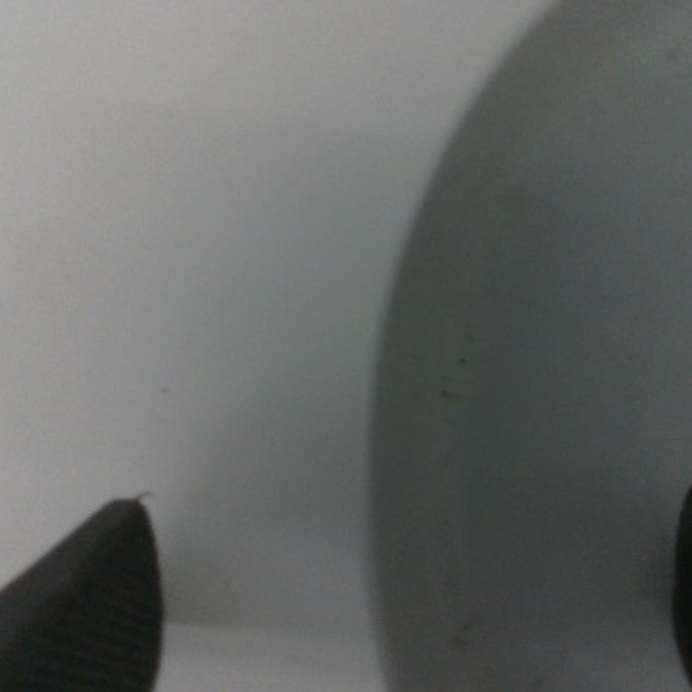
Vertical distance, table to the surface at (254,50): 0 mm
